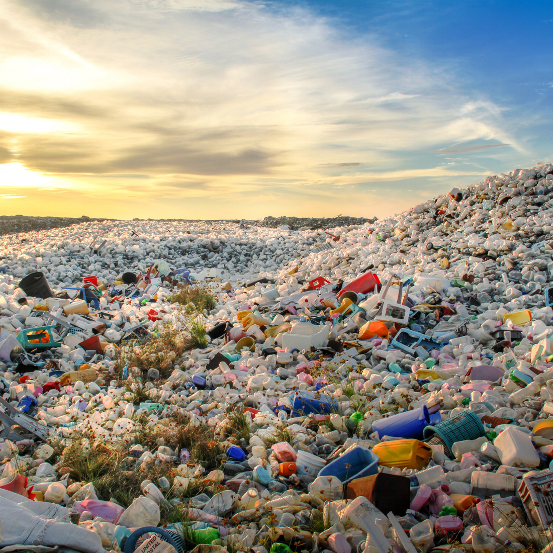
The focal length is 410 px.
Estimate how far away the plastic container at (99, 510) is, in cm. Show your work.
Edges: (75, 502), (120, 515)
Physical span ≈ 25.4 cm
Apparent span = √((120 - 75)² + (515 - 502)²) = 47 px
Distance from the camera = focal length × physical span / apparent span = 410 × 25.4 / 47 = 221.6 cm
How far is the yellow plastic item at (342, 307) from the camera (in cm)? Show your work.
Edges: (331, 315), (350, 299)
Physical span ≈ 33.5 cm
Apparent span = √((350 - 331)² + (315 - 299)²) = 25 px
Distance from the camera = focal length × physical span / apparent span = 410 × 33.5 / 25 = 549.4 cm
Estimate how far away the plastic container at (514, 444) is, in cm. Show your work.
Edges: (510, 425), (528, 467)
Physical span ≈ 25.3 cm
Apparent span = √((528 - 510)² + (467 - 425)²) = 46 px
Distance from the camera = focal length × physical span / apparent span = 410 × 25.3 / 46 = 225.5 cm
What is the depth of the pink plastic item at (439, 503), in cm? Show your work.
Edges: (437, 489), (437, 516)
Physical span ≈ 13.5 cm
Apparent span = 516 - 489 = 27 px
Distance from the camera = focal length × physical span / apparent span = 410 × 13.5 / 27 = 205.0 cm
